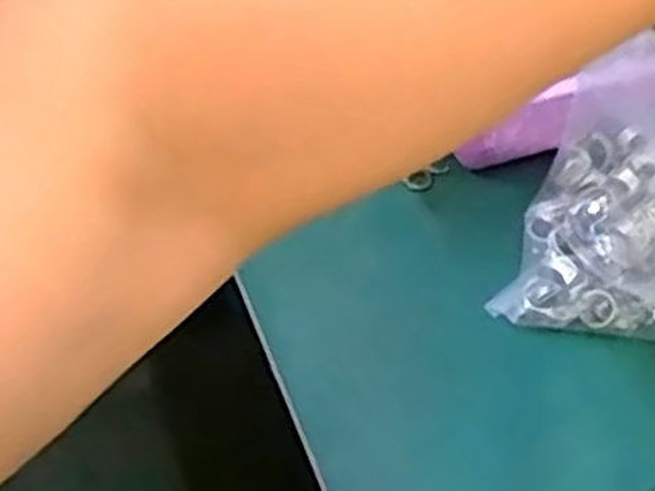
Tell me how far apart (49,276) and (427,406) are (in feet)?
1.072

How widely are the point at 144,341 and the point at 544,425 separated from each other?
298mm

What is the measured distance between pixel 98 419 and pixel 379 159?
47.06 inches

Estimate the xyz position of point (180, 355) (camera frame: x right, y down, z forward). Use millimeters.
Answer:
(-212, 163, 1361)

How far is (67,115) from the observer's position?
192 mm

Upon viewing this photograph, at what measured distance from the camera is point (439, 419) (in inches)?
19.05

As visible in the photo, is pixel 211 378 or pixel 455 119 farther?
pixel 211 378

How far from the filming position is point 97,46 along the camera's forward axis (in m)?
0.193

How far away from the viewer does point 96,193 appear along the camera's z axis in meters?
0.198

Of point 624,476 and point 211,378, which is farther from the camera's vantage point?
point 211,378

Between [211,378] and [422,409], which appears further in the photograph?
[211,378]

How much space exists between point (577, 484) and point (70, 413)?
30.6 cm

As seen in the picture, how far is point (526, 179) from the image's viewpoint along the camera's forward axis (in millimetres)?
600

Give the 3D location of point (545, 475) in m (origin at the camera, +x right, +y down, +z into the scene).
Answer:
(0.113, 0.120, 0.459)

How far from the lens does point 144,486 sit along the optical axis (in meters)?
1.292

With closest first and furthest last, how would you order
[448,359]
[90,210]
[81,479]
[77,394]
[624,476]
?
1. [90,210]
2. [77,394]
3. [624,476]
4. [448,359]
5. [81,479]

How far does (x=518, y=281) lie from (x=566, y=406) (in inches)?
3.43

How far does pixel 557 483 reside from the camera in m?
0.455

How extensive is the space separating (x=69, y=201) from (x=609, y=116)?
16.64 inches

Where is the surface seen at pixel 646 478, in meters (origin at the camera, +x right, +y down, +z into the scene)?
(0.164, 0.120, 0.449)

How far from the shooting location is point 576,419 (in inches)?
18.79

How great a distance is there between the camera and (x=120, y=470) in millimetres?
1310

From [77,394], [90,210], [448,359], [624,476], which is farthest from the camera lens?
[448,359]
